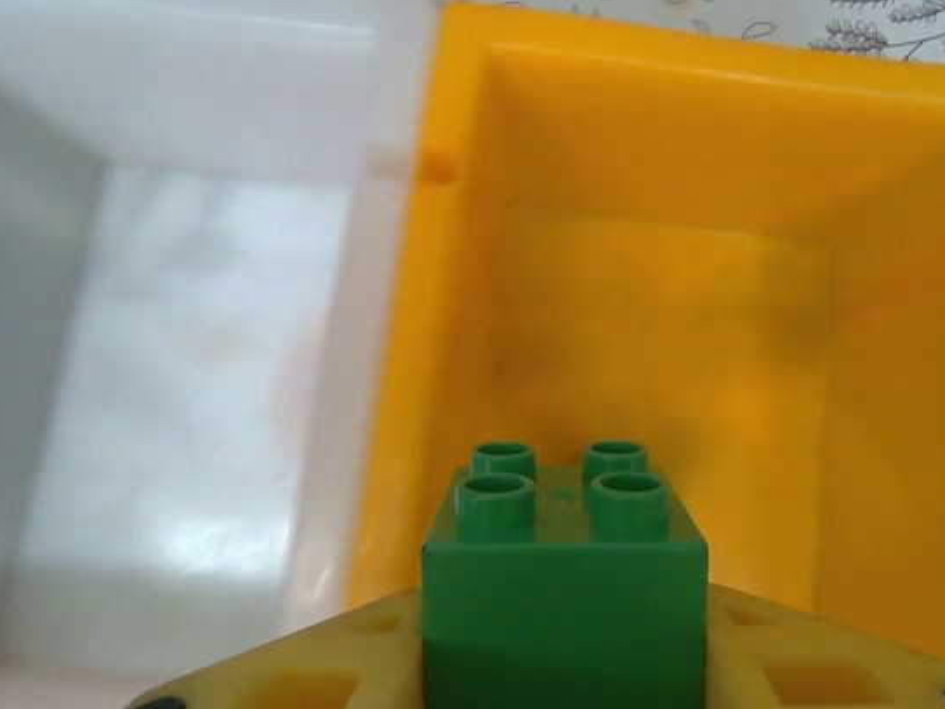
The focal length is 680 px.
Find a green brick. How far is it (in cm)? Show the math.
Pixel: (565, 589)
Edge pixels: (421, 609), (707, 609)
Span in the image = 707 − 421 = 286 px
Real span ≈ 3.1 cm
Distance = focal length × real span / span in the image = 680 × 3.1 / 286 = 7.4 cm
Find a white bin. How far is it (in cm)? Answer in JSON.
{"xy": [202, 292], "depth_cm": 19.8}
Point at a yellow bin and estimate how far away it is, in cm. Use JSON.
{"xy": [912, 292], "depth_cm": 15.8}
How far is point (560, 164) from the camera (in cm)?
17.2
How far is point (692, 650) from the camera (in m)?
0.07
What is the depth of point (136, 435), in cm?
19.1
